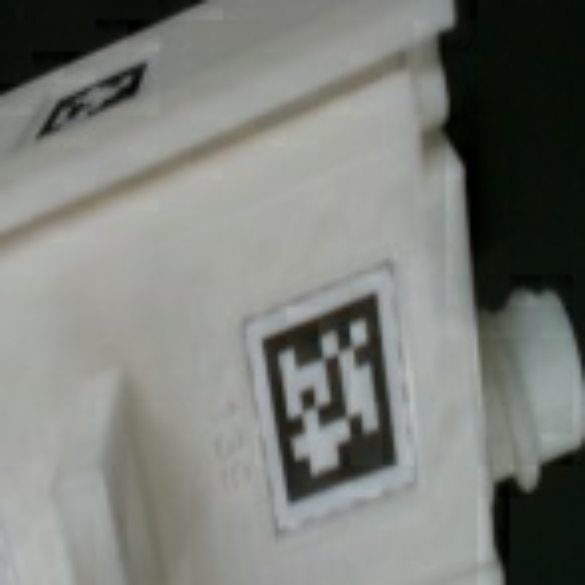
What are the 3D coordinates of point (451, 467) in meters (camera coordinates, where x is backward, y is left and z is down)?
(-0.114, -0.028, 0.017)

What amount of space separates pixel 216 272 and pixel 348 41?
1.16 inches

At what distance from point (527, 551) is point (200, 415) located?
12.2 cm

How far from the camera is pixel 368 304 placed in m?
0.105

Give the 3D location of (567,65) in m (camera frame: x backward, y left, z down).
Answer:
(-0.158, -0.067, -0.032)

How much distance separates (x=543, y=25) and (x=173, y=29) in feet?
0.292

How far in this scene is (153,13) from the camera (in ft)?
0.479

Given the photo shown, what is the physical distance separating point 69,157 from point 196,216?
0.021 meters

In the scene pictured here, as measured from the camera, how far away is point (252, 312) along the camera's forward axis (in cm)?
10.4

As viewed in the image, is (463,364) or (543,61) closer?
(463,364)

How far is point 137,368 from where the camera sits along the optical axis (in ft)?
0.344

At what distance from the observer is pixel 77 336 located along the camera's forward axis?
0.338 ft

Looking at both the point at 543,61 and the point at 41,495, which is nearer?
the point at 41,495

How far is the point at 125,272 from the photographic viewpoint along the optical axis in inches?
3.97

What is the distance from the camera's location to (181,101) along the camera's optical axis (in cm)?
10.0

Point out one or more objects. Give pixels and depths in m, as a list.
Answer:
- tag (328, 395): 0.109 m
- round peg (539, 376): 0.134 m

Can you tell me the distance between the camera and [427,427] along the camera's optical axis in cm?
11.2

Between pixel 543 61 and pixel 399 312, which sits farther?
pixel 543 61
